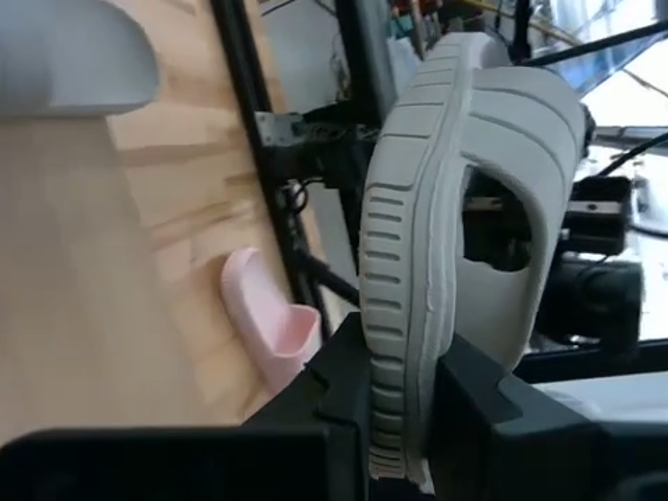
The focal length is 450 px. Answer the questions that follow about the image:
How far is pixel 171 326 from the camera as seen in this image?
0.372 meters

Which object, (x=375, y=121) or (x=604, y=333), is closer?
(x=604, y=333)

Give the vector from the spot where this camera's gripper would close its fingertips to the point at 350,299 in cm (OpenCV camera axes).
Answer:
(1.1, 5.5, 57.4)

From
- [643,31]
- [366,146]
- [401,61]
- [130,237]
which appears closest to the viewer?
[130,237]

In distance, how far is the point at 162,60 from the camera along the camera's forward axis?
19.83 inches

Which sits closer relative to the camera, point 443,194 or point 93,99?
point 443,194

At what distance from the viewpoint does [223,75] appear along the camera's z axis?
0.626 metres

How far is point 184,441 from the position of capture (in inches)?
1.38

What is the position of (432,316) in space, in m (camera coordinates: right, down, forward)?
(0.018, 0.012, 0.083)

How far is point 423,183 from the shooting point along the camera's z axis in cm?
9.0

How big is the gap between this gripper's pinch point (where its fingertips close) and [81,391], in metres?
0.255

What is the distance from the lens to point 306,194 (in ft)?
2.364

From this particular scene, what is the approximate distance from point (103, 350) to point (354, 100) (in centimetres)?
76.5

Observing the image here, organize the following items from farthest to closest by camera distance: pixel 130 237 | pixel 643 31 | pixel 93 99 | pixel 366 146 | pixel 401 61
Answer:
pixel 401 61 → pixel 643 31 → pixel 366 146 → pixel 130 237 → pixel 93 99

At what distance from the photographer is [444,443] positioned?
0.077 m

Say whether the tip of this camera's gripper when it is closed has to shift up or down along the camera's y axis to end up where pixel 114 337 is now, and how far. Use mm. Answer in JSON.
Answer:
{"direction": "down", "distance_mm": 40}

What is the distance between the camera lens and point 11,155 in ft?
0.893

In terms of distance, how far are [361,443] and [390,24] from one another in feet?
4.048

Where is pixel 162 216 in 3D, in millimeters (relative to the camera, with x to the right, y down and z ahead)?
(-172, -34, 458)

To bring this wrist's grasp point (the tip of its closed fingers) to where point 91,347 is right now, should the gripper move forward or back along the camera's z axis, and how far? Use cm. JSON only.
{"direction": "forward", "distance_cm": 18.8}

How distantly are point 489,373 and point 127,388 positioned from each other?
30.8 cm

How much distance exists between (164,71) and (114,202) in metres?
0.234

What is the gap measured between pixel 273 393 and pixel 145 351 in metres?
0.287

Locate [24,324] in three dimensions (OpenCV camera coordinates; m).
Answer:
(-0.176, 0.042, 0.260)

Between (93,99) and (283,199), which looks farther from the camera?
(283,199)

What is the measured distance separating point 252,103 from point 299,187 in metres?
0.141

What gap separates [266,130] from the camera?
67.6 cm
